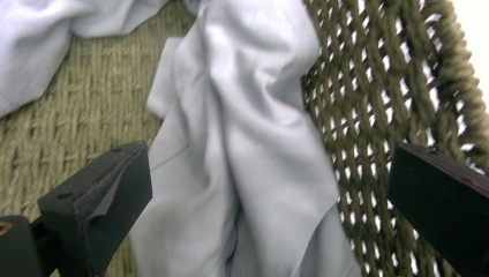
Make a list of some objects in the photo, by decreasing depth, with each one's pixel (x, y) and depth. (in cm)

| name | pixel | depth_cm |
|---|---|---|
| light gray cloth | [35, 35] | 13.7 |
| green woven basket | [385, 74] | 11.8 |
| light gray cloth | [243, 181] | 11.4 |

